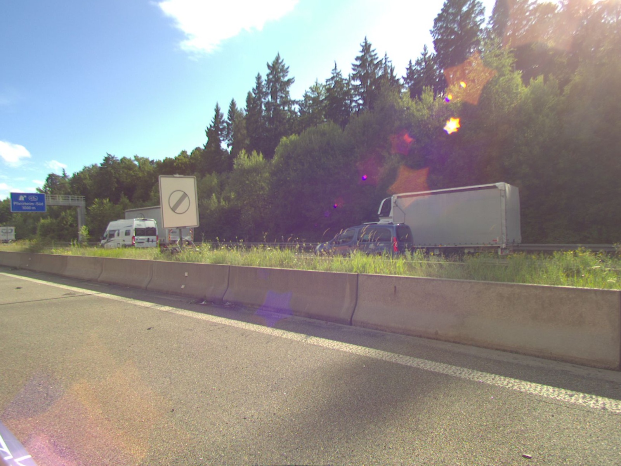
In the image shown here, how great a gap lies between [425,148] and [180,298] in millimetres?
21934

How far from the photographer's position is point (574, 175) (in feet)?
73.9

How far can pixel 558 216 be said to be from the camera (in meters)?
14.6

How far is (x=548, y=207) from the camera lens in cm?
1484

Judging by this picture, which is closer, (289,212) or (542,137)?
(542,137)

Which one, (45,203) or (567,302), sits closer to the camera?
(567,302)

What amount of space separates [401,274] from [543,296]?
7.34ft

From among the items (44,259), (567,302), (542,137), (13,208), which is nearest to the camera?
(567,302)

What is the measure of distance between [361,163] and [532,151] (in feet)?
38.1

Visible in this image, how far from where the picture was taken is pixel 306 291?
733 cm

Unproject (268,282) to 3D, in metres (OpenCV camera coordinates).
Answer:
(-0.89, 1.00, 8.05)

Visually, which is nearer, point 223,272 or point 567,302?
point 567,302

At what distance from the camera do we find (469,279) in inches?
221

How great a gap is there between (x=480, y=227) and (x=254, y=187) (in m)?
29.3

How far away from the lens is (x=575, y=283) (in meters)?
5.02

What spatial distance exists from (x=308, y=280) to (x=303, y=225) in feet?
98.7

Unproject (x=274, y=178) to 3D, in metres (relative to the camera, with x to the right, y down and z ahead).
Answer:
(-3.23, -4.80, 35.07)

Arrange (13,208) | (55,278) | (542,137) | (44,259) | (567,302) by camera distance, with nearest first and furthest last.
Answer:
(567,302) < (55,278) < (44,259) < (542,137) < (13,208)

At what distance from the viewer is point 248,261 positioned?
29.4 ft

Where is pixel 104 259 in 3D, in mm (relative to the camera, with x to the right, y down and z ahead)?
(-7142, 901, 13228)

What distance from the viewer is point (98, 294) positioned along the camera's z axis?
10234 millimetres

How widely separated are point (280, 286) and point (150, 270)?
532cm

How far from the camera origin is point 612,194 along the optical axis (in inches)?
842
